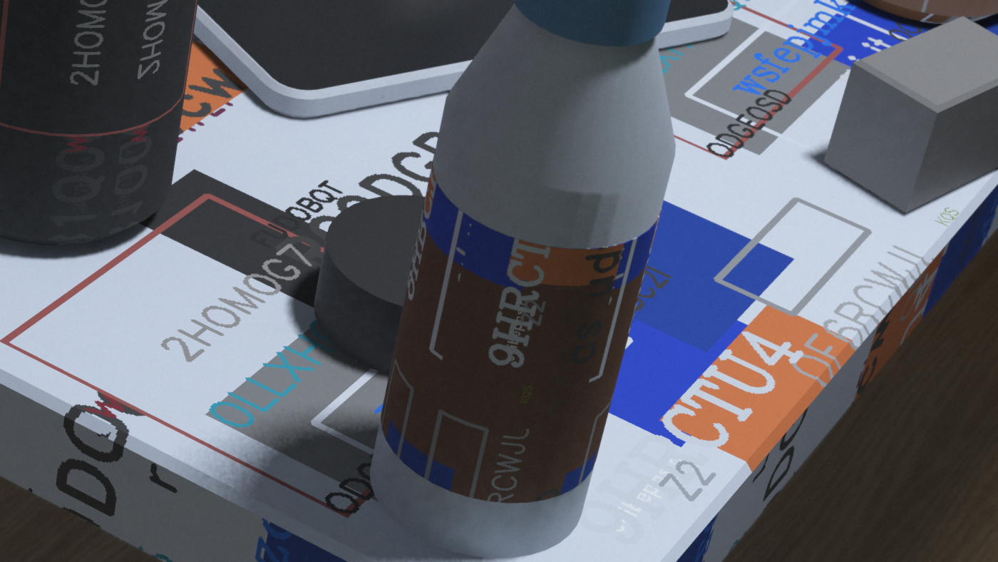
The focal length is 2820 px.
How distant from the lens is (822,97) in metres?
0.78

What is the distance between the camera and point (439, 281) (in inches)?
22.03

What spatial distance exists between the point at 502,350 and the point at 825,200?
0.20 metres

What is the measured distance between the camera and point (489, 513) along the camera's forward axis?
0.58 meters

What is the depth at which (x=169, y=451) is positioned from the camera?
23.52 inches

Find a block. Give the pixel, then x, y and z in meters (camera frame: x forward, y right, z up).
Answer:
(920, 115), at (0.720, 0.108, 0.042)

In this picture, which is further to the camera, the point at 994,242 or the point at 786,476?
the point at 994,242

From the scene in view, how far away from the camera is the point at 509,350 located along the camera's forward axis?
0.56 metres

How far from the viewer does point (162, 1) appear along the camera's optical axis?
62.0 cm

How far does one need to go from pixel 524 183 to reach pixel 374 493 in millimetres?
93

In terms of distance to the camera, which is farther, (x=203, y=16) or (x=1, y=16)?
(x=203, y=16)

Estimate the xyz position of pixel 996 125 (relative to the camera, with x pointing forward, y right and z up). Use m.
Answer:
(0.746, 0.132, 0.041)

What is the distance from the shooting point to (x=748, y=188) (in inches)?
28.75

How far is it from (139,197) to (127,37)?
0.05m

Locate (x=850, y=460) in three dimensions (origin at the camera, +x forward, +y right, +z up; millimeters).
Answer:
(1832, 229, -116)

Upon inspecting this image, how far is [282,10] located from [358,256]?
129mm

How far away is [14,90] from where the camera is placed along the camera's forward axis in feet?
2.04

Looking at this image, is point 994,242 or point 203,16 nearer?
point 203,16
